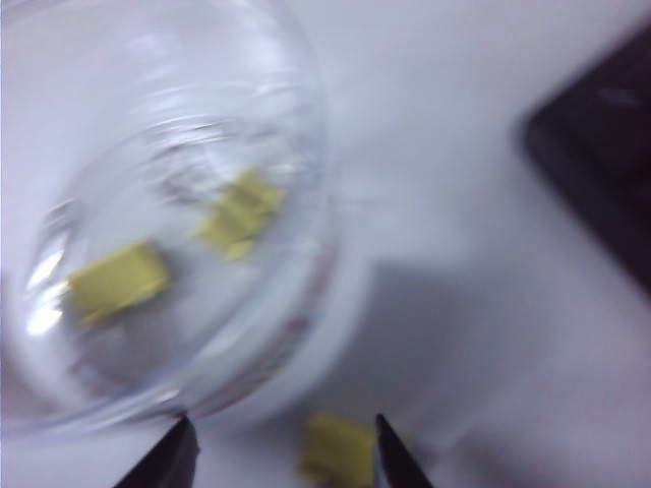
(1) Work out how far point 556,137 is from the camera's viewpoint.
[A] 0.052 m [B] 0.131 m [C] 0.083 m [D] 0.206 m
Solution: B
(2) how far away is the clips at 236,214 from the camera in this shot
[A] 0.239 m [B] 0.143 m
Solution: B
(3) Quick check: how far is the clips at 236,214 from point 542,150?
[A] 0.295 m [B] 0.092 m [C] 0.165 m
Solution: B
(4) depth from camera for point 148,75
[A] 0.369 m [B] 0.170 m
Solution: B
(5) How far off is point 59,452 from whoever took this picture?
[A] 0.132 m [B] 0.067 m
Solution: A
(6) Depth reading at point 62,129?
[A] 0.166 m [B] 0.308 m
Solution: A
